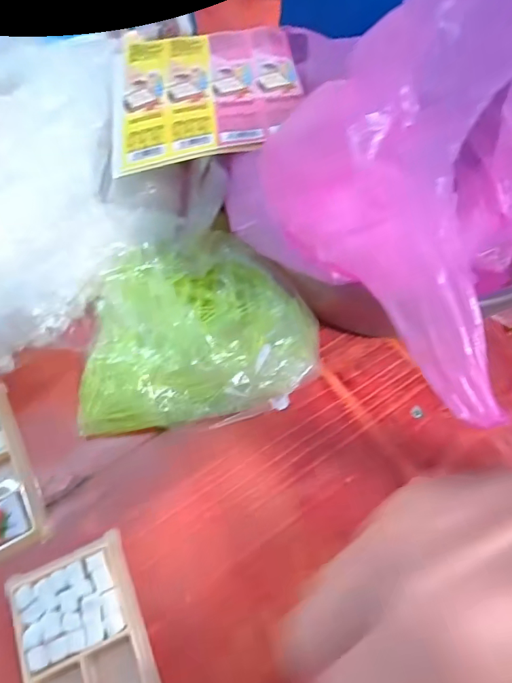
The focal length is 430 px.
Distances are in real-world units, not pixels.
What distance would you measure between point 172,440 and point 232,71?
1.098 feet

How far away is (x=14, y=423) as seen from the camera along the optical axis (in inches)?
13.80

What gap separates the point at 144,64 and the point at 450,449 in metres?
0.45

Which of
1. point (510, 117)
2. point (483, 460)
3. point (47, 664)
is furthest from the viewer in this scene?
point (483, 460)

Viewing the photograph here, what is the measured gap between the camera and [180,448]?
354 mm

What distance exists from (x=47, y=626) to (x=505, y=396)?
0.40 m

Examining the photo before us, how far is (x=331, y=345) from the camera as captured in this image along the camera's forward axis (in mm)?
396

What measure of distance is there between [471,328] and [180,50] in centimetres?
40.4

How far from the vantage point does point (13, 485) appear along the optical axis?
324mm

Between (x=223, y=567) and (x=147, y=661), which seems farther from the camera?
(x=223, y=567)

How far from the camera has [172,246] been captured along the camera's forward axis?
1.251 feet

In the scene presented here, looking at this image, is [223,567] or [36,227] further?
[36,227]

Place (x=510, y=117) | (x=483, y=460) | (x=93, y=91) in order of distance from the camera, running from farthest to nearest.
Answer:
(x=93, y=91) > (x=483, y=460) > (x=510, y=117)

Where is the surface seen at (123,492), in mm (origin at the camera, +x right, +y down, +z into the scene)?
(-104, 119, 336)

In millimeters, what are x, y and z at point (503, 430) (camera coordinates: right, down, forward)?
(215, 78, 372)

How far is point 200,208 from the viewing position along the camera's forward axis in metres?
0.37

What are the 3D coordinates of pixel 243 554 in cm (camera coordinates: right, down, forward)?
(-0.9, 16.1, 32.3)

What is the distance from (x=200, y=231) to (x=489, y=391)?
27.1 cm

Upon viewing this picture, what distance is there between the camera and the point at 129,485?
1.113ft

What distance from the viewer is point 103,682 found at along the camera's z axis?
0.27m

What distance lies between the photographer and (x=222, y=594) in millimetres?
309

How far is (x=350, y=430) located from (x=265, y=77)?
1.057 feet
